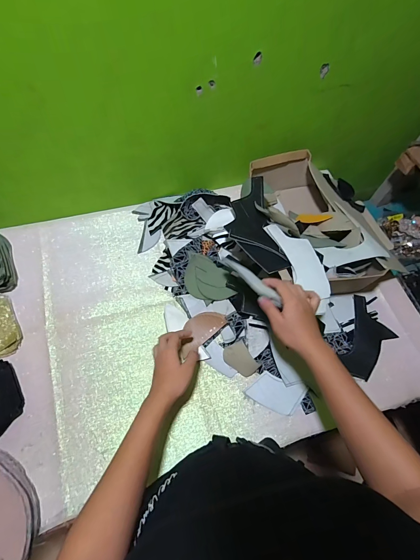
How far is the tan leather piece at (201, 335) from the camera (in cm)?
58.2
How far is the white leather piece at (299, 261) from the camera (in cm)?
54.7
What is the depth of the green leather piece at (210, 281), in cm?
61.8
